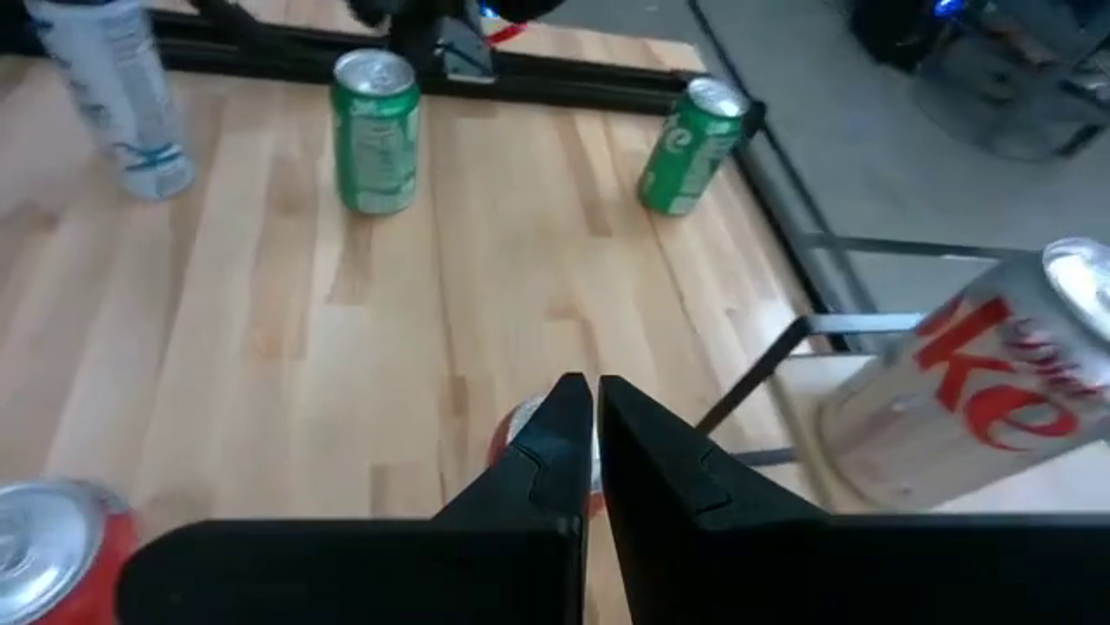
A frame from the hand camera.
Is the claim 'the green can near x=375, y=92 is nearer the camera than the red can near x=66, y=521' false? Yes.
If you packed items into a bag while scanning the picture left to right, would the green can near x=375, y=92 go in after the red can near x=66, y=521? Yes.
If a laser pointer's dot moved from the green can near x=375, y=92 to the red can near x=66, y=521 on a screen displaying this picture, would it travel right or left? Left.
